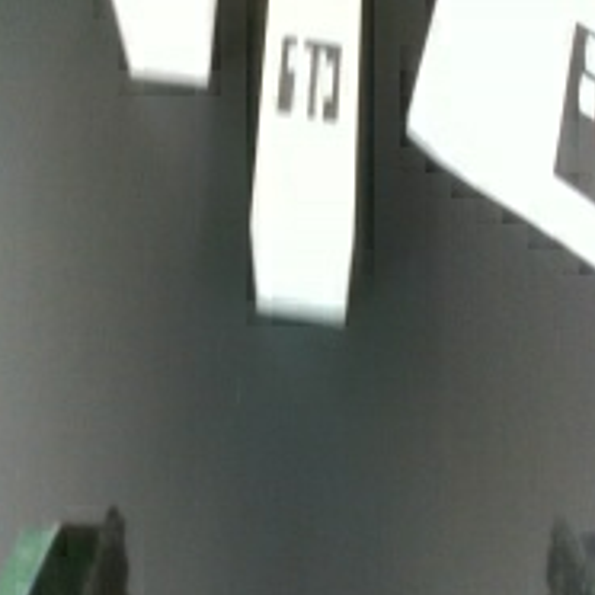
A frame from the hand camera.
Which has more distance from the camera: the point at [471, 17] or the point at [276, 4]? The point at [471, 17].
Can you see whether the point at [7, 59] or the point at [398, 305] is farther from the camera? The point at [7, 59].
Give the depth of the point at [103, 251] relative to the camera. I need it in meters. 0.180 meters.
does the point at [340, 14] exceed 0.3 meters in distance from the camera No.
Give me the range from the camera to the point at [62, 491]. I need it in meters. 0.159 meters.
